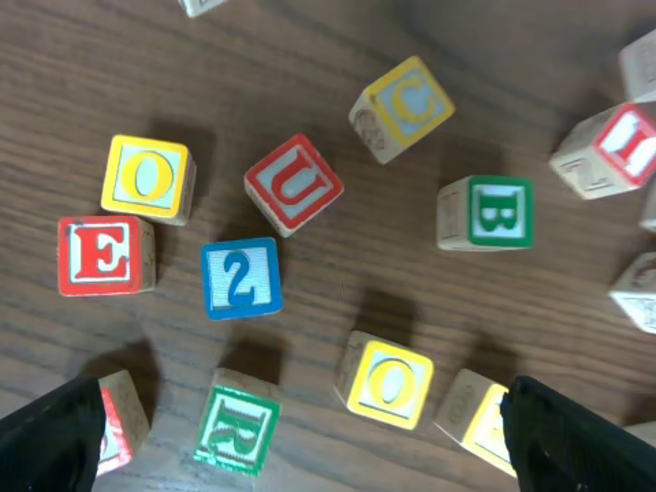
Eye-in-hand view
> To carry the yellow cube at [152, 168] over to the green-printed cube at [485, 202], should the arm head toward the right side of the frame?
yes
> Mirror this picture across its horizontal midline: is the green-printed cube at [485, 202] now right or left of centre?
right
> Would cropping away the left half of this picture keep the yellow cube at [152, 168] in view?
no
